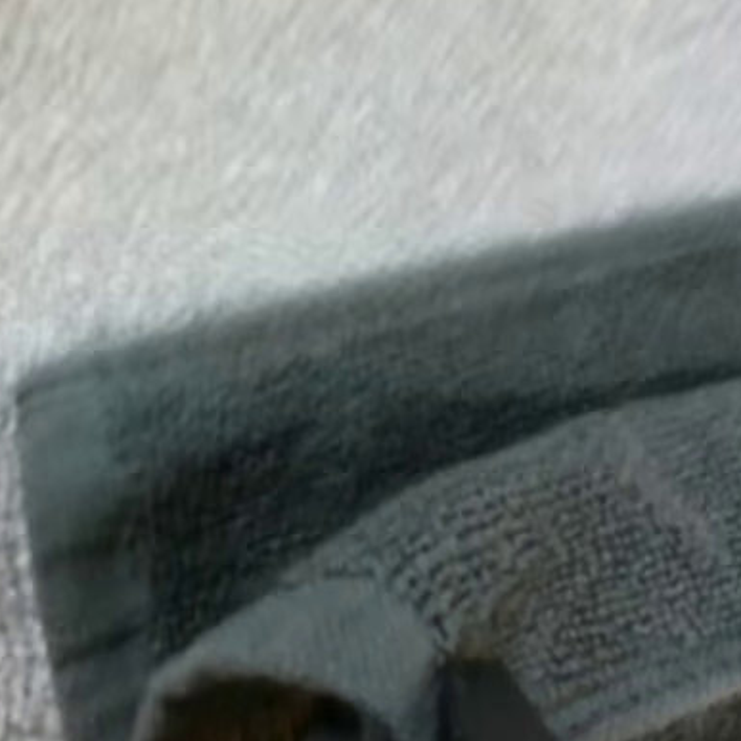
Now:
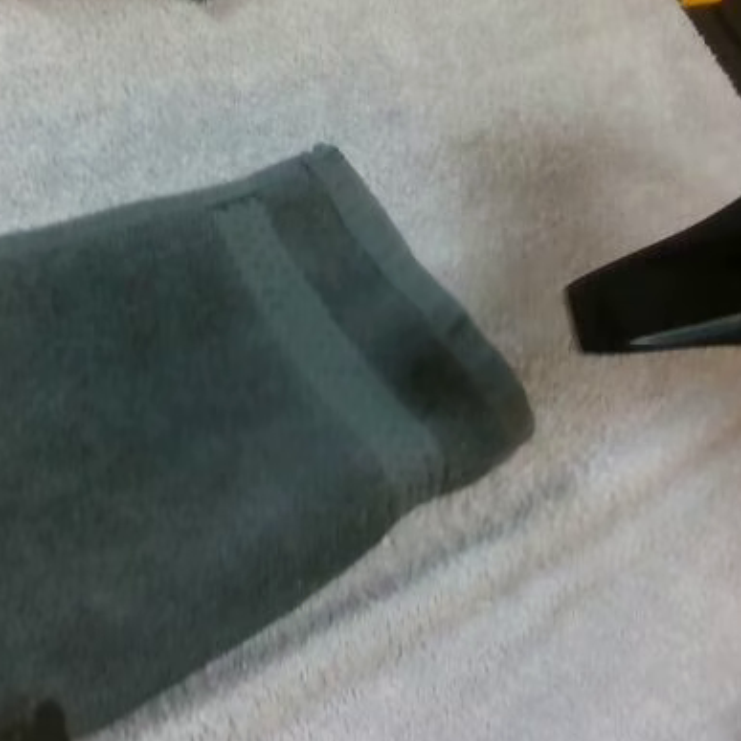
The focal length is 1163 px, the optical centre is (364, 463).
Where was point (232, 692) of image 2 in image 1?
out of view
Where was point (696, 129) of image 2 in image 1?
out of view
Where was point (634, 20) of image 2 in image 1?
out of view
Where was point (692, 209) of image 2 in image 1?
out of view
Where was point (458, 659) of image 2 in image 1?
out of view
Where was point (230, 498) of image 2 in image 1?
out of view
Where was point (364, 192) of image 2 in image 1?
out of view
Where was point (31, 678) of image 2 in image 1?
out of view
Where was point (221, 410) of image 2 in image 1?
out of view
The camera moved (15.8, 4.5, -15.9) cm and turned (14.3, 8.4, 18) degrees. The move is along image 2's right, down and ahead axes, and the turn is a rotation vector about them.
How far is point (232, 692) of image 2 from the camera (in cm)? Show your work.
Match in image 1: out of view, so can't triangulate
Depth ≈ 36.8 cm
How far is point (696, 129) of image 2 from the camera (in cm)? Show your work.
Match in image 1: out of view, so can't triangulate
Depth ≈ 62.2 cm
